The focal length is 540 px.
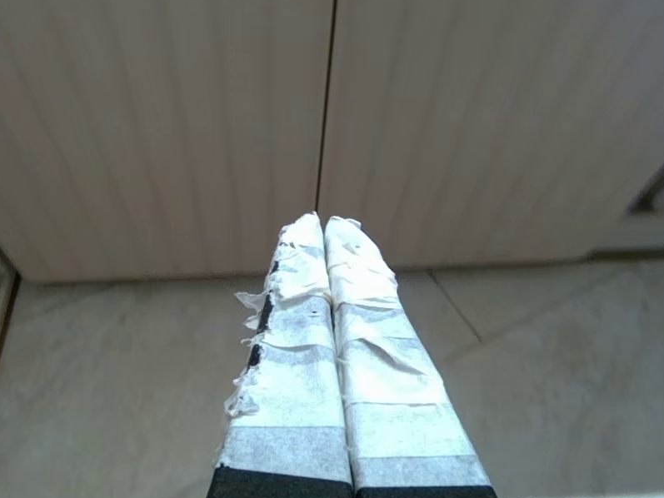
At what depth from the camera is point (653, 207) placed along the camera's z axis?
0.87 metres

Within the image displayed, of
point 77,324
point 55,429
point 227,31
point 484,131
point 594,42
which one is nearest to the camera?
point 227,31

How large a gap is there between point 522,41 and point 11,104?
0.47m

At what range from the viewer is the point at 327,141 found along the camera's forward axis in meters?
0.57

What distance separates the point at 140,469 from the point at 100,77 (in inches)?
18.48

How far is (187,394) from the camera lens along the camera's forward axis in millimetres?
718

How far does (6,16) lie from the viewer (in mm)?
419

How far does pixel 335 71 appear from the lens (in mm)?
501

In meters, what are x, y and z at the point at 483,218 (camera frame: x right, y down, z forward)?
(0.194, -0.039, 0.725)

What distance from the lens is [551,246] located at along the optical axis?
2.645 feet

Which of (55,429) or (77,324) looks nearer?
(55,429)

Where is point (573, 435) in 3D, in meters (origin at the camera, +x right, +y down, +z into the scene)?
(0.318, 0.247, 0.741)

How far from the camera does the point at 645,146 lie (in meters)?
0.65

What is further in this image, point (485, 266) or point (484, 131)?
point (485, 266)

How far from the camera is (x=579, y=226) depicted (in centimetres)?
76.6

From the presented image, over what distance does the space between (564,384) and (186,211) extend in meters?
0.57

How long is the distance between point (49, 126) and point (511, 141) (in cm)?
47.9

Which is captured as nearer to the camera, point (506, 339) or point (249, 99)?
point (249, 99)

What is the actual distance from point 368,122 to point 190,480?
0.47 m

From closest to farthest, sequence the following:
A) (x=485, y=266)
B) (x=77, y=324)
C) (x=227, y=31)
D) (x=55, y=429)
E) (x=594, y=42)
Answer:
(x=227, y=31) → (x=594, y=42) → (x=55, y=429) → (x=77, y=324) → (x=485, y=266)

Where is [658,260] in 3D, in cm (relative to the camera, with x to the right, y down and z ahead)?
(52.3, 1.9, 92.8)

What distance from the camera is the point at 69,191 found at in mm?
592

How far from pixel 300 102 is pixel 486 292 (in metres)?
0.47
